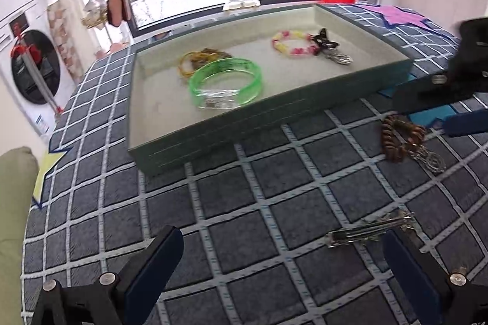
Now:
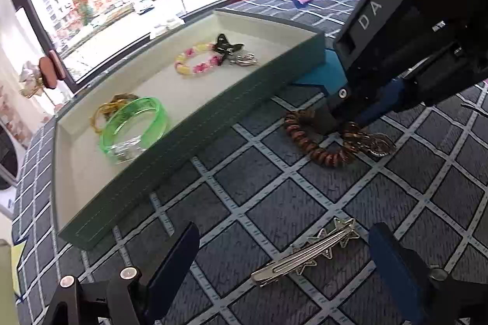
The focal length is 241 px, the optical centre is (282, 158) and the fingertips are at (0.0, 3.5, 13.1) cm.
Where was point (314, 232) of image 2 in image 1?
[381, 215]
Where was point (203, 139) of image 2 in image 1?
[296, 113]
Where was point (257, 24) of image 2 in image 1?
[352, 30]
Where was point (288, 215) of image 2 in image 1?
[362, 196]
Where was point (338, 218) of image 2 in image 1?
[400, 210]
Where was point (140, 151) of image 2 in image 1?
[232, 104]
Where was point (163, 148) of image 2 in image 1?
[258, 109]
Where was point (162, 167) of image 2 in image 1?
[253, 125]
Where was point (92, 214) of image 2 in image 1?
[171, 144]
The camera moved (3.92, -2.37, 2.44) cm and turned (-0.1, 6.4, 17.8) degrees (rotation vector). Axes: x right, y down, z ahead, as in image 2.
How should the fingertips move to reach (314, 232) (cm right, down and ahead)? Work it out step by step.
In image 1: (381, 215)
Lens distortion: too large to triangulate
Depth by eye ≈ 13.1 cm
Right of the camera ≈ 1.8 cm
Down from the camera ≈ 4.2 cm
Offset = (right, down, depth) - fingertips = (1.8, 4.2, 13.1) - (0.0, 3.5, 13.1) = (1.8, 0.7, 0.0) cm
Would closing now pinch that exact spot? yes
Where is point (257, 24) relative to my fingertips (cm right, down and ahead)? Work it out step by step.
In image 1: (352, 30)
Lens distortion: too large to triangulate
Depth by eye ≈ 27.0 cm
Right of the camera ≈ -3.2 cm
Down from the camera ≈ -17.0 cm
Offset = (right, down, depth) - fingertips = (-3.2, -17.0, 27.0) - (0.0, 3.5, 13.1) = (-3.2, -20.5, 13.9) cm
Would closing now pinch that exact spot? no
